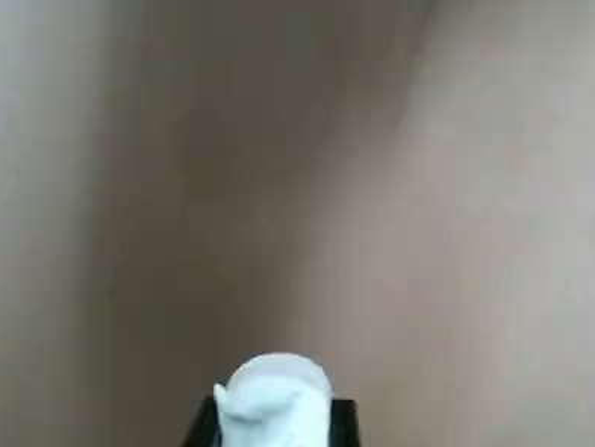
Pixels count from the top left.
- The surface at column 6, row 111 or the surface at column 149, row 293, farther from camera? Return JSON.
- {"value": "surface at column 149, row 293"}
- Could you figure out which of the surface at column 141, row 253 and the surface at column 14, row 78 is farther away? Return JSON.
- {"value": "surface at column 141, row 253"}
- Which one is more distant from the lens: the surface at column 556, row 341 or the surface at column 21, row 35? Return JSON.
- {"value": "surface at column 556, row 341"}
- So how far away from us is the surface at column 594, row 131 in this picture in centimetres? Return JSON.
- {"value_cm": 38.8}
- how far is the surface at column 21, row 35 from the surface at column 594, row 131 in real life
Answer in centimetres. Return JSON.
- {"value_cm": 35.1}
